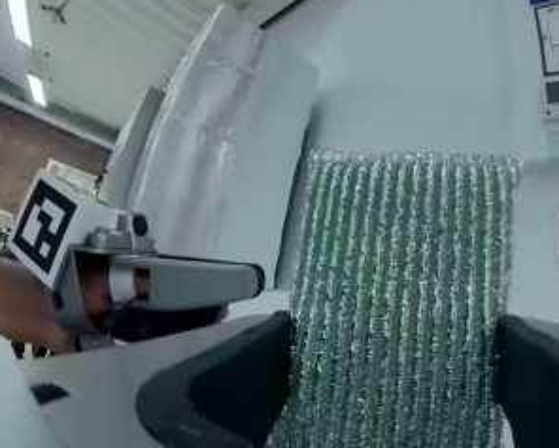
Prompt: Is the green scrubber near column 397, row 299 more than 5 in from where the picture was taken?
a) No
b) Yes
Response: a

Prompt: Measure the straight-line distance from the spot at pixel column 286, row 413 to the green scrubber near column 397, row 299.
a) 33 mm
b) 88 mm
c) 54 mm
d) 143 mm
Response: c

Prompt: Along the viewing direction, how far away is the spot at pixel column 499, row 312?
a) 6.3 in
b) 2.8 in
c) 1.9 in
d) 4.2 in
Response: b

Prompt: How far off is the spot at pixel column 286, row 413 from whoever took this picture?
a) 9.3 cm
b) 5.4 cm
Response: a

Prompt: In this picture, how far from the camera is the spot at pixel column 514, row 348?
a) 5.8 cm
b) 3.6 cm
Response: a

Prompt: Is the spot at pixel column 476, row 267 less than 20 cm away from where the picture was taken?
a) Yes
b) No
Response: a

